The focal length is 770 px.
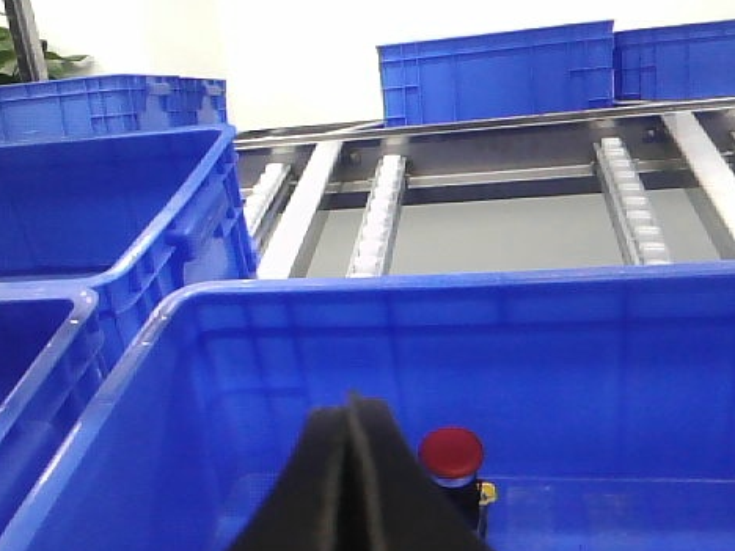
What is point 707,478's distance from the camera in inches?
20.48

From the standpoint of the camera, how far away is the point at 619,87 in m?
1.799

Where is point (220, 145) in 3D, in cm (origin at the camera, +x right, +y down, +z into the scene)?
(-14.5, -12.8, 75.2)

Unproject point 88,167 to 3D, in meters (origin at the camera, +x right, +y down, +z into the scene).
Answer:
(-0.307, -0.119, 0.838)

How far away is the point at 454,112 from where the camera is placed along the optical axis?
1.509 meters

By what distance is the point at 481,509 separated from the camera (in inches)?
19.30

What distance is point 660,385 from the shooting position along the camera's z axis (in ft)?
1.598

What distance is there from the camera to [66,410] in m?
0.462

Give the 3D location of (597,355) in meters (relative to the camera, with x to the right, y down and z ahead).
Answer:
(0.140, 0.049, 0.482)

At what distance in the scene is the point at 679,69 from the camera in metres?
1.770

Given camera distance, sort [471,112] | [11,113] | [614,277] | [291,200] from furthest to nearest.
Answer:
[11,113]
[471,112]
[291,200]
[614,277]

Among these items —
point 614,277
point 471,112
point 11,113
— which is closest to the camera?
point 614,277

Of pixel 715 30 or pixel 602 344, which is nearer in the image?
pixel 602 344

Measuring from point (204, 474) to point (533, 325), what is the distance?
0.779 feet

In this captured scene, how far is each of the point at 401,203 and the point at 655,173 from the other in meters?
0.340

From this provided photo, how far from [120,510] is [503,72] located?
125.1cm

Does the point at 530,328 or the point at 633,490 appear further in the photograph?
the point at 633,490

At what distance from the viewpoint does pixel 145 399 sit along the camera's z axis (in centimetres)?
44.2

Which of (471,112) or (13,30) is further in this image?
(13,30)

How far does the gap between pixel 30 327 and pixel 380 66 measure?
1.111 metres

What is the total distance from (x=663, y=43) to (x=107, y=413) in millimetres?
1688

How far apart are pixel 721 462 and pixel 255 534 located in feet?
1.644

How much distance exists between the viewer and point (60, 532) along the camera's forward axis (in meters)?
0.355
